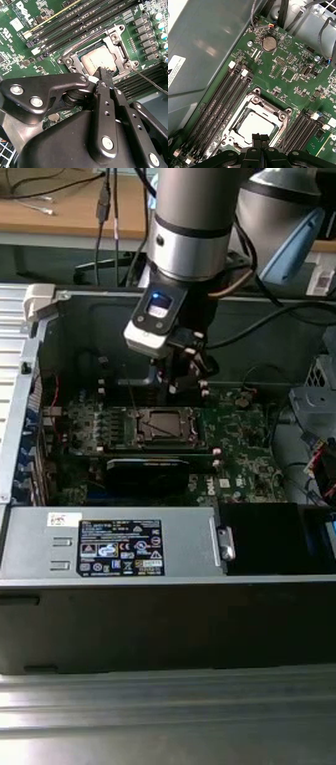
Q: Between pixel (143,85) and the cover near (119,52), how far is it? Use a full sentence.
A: The cover near (119,52) and pixel (143,85) are 7.0 centimeters apart.
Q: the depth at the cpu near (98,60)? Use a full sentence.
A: The camera depth at the cpu near (98,60) is 19.0 centimeters.
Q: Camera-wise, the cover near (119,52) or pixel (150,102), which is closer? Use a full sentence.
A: From the camera's viewpoint, the closer of the cover near (119,52) and pixel (150,102) is the cover near (119,52).
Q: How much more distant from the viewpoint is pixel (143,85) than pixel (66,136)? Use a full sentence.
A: Relative to pixel (66,136), pixel (143,85) is further back by 14.8 centimeters.
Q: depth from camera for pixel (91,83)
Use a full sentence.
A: The estimated depth of pixel (91,83) from the camera is 12.5 centimeters.
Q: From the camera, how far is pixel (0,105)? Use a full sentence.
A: Measured from the camera, pixel (0,105) is 7.3 centimeters away.
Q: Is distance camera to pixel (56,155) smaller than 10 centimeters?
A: yes
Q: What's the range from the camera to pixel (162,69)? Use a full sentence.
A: The camera depth at pixel (162,69) is 19.6 centimeters.
